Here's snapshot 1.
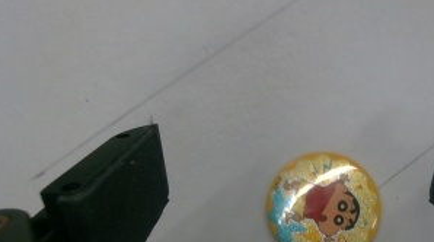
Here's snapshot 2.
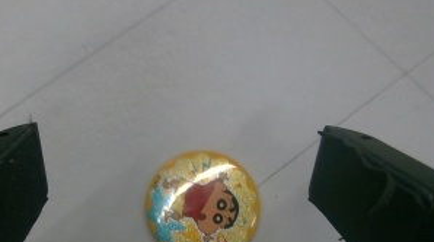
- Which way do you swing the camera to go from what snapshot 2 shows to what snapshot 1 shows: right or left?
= left
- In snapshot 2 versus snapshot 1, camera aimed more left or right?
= right
